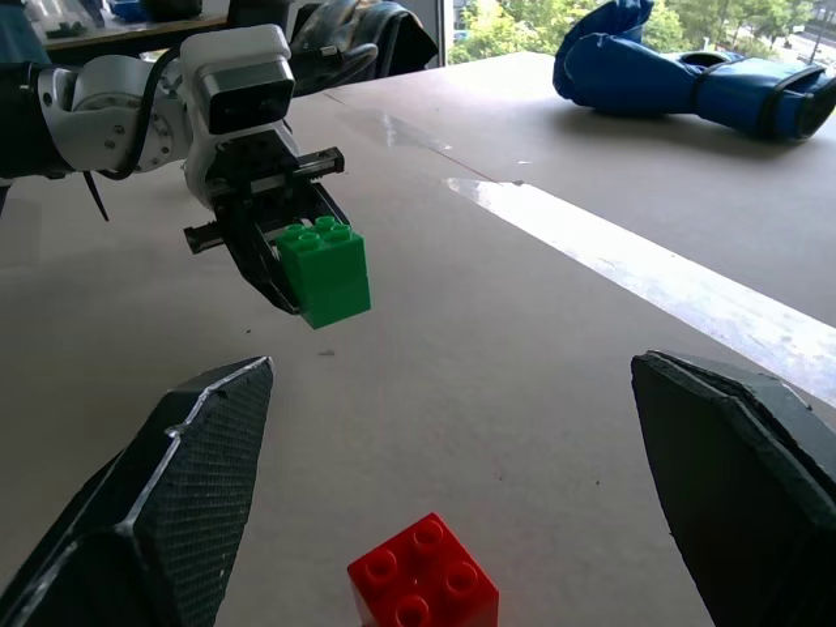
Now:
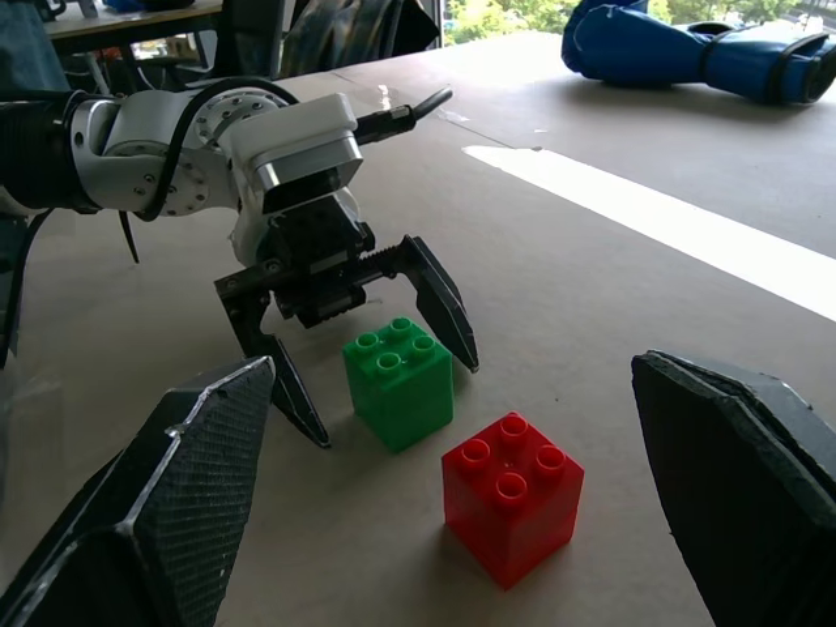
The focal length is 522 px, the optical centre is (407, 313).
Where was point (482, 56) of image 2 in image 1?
[476, 78]
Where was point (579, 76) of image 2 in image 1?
[570, 103]
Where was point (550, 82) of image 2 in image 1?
[540, 109]
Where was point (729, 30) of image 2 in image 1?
[722, 62]
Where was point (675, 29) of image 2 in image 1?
[666, 59]
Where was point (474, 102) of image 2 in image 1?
[461, 129]
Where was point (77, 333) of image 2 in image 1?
[18, 379]
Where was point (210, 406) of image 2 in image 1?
on the gripper
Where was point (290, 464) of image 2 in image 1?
hidden
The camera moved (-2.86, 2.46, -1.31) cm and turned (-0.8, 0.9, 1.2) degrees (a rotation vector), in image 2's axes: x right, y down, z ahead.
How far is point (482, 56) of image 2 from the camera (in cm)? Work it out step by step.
Same point in image 1: (476, 78)
Lens distortion: small
With the camera's turn undone = (476, 78) rotated by (0.8, -0.9, -1.2) degrees = (463, 68)
Disparity in x = 463 - 482 = -19 px
Pixels from centre = 463 - 407 = 56 px
Depth = (focal length * move right - pixels from centre * move ahead) / disparity = (522 * (-2.86) - 56 * (-1.31)) / (-19) = (-1492.92 - (-73.36)) / (-19) = -1419.56 / (-19) = 74.7 cm
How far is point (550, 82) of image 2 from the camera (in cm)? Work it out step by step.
Same point in image 1: (540, 109)
Lens distortion: small
With the camera's turn undone = (540, 109) rotated by (0.8, -0.9, -1.2) degrees = (528, 99)
Disparity in x = 528 - 550 = -22 px
Pixels from centre = 528 - 407 = 121 px
Depth = (focal length * move right - pixels from centre * move ahead) / disparity = (522 * (-2.86) - 121 * (-1.31)) / (-22) = (-1492.92 - (-158.51)) / (-22) = -1334.41 / (-22) = 60.7 cm
